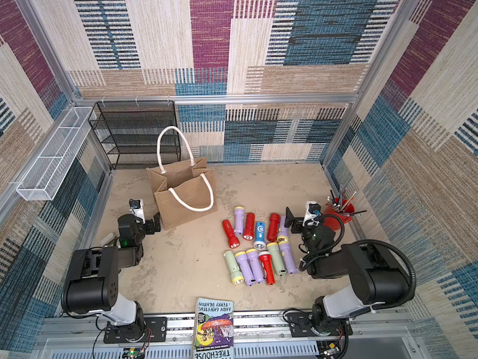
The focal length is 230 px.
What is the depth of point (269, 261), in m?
0.861
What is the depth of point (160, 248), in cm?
93.7
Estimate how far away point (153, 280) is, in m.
0.860
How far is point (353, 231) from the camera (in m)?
1.029
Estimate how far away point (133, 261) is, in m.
0.677
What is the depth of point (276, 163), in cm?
126.6
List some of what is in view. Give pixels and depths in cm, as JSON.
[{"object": "red flashlight lower row", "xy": [265, 257], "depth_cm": 87.1}, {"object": "red flashlight", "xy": [248, 234], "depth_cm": 94.4}, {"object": "blue flashlight", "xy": [260, 244], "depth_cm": 91.0}, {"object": "purple flashlight", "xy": [252, 255], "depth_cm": 87.9}, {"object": "purple flashlight", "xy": [242, 257], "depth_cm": 87.4}]
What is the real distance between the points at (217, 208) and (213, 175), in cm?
21.7
